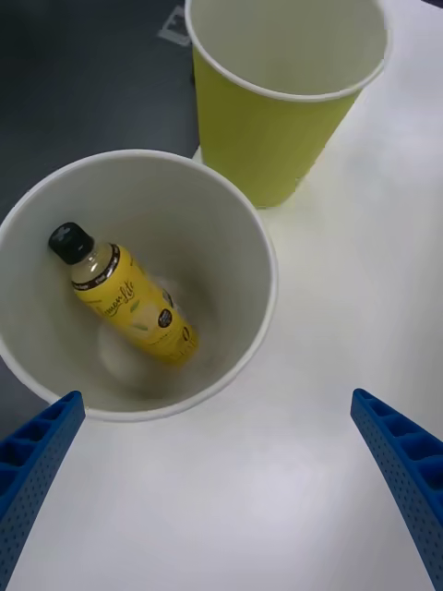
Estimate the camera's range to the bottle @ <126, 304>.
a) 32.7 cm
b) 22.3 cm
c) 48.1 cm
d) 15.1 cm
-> a
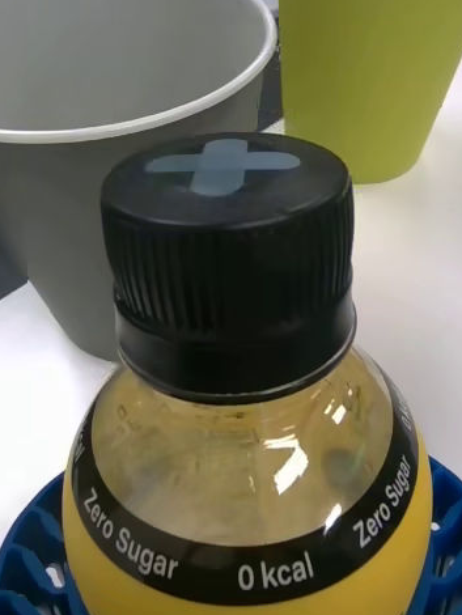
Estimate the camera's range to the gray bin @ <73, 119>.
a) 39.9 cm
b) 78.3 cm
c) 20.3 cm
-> a
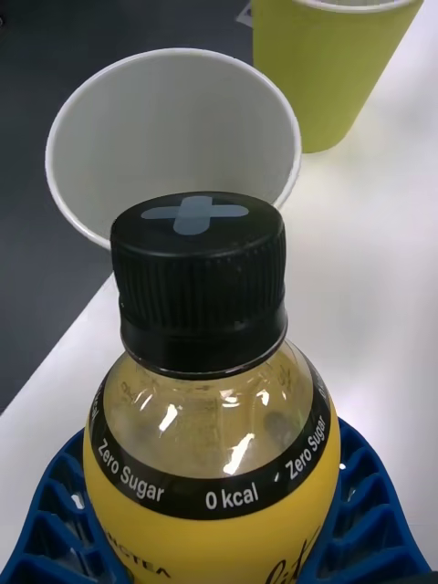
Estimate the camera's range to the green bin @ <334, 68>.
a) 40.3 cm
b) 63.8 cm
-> a
